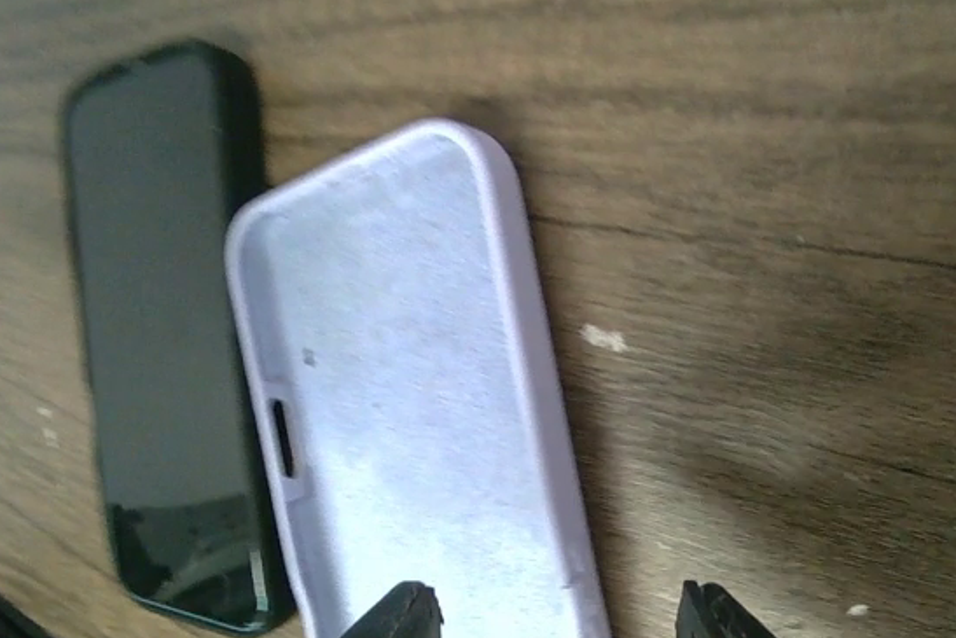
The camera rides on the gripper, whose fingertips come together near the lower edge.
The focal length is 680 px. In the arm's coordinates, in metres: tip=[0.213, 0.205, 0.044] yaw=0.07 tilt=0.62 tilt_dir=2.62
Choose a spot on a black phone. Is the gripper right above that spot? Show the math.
Black phone: pixel (163, 140)
Going straight down, the gripper lands at: (655, 548)
Gap right in the image ≈ -0.127 m
Gap up in the image ≈ 0.086 m
Image right, in the arm's axes = (cos(yaw), sin(yaw)) = (cos(0.07), sin(0.07)) = (0.998, 0.070)
Image up, in the arm's axes = (-sin(yaw), cos(yaw)) = (-0.070, 0.998)
Move = gap right × image right + gap up × image up = -0.127 × (0.998, 0.070) + 0.086 × (-0.070, 0.998) = (-0.133, 0.077) m
New position = tip + move = (0.213, 0.205) + (-0.133, 0.077) = (0.080, 0.282) m
Distance to move = √((-0.133)² + 0.077²) = 0.154 m
Lined up (within 0.02 m)? 0.154 ≥ 0.02, so no
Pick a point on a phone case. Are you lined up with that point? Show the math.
Phone case: pixel (385, 280)
Going straight down, the gripper lands at: (655, 548)
Gap right in the image ≈ -0.063 m
Gap up in the image ≈ 0.051 m
Image right, in the arm's axes = (cos(yaw), sin(yaw)) = (cos(0.07), sin(0.07)) = (0.998, 0.070)
Image up, in the arm's axes = (-sin(yaw), cos(yaw)) = (-0.070, 0.998)
Move = gap right × image right + gap up × image up = -0.063 × (0.998, 0.070) + 0.051 × (-0.070, 0.998) = (-0.066, 0.046) m
New position = tip + move = (0.213, 0.205) + (-0.066, 0.046) = (0.147, 0.251) m
Distance to move = √((-0.066)² + 0.046²) = 0.080 m
Lined up (within 0.02 m)? 0.080 ≥ 0.02, so no
